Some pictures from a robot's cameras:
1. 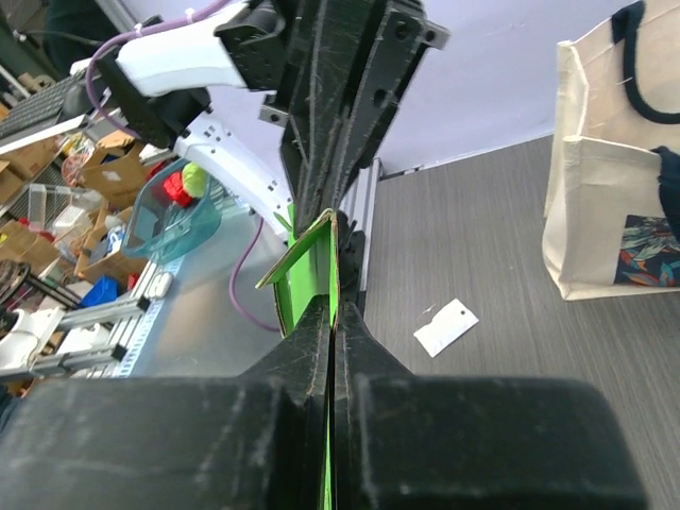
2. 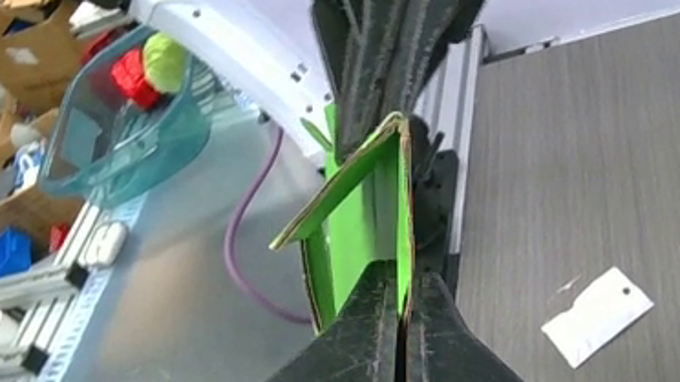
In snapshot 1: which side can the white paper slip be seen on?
right
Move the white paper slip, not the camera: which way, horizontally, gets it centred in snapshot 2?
left
